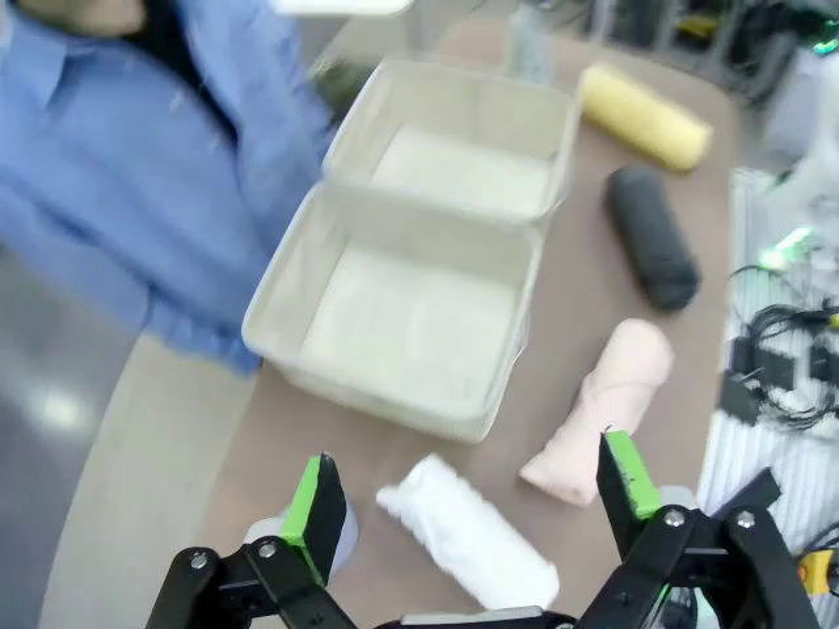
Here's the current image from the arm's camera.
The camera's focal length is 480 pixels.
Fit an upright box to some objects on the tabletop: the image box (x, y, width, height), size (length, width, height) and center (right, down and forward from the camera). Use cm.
- dark gray rolled towel: [606, 165, 95, 146]; [20.0, 8.1, 7.9]; [31.2, -9.8, 59.0] cm
- white plastic bin: [243, 182, 298, 261]; [29.0, 23.7, 13.6]; [-2.7, -0.3, 55.5] cm

